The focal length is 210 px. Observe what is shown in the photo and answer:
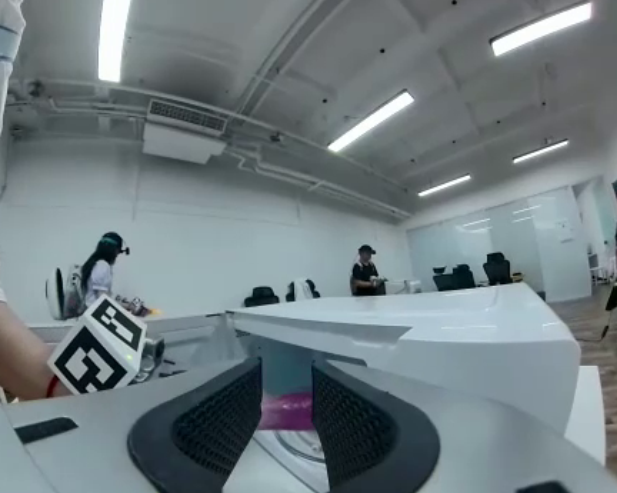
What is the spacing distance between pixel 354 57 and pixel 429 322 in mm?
3200

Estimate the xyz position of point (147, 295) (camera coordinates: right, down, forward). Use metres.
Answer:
(-1.866, 0.570, 2.086)

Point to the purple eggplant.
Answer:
[284, 410]

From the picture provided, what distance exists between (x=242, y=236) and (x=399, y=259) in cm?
434.3

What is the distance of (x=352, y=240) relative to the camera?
14.922ft

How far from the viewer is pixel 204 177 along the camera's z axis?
2816 millimetres

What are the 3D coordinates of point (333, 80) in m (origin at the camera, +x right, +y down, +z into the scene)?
(0.386, -2.234, 2.535)

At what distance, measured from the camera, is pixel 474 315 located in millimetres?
139

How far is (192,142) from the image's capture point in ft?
7.302

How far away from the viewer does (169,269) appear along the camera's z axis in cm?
231.0

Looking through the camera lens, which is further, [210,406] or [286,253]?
[286,253]

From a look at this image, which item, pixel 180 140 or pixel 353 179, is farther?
pixel 353 179

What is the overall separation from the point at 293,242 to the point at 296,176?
3.510 feet

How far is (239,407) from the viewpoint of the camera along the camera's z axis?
0.258 feet

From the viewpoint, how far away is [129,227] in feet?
6.821

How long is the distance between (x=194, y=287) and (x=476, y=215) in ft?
19.913

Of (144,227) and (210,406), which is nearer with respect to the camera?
(210,406)

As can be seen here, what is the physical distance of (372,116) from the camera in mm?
2271
